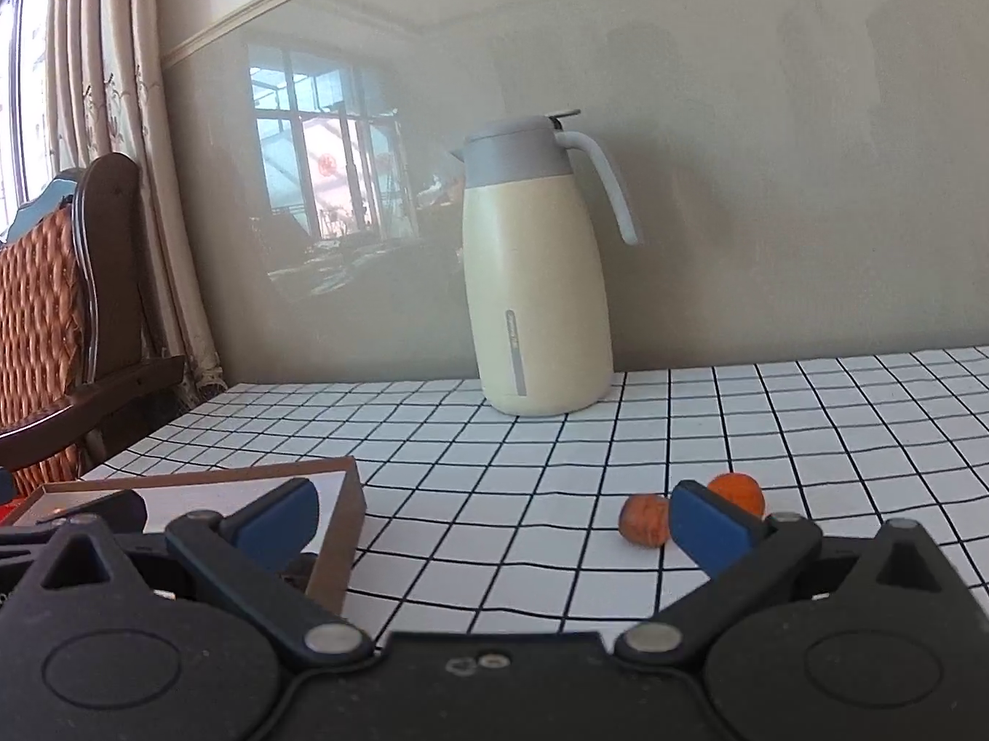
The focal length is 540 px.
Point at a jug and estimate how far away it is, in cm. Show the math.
Pixel: (535, 283)
Edges: (534, 115), (570, 411)
Apparent size = √((570 - 534)² + (411 - 115)²) = 298 px
Real size ≈ 26.8 cm
Depth = focal length · real size / apparent size = 540 · 26.8 / 298 = 48.6 cm
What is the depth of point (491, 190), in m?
0.461
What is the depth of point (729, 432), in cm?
41.1
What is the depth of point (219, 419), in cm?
62.7
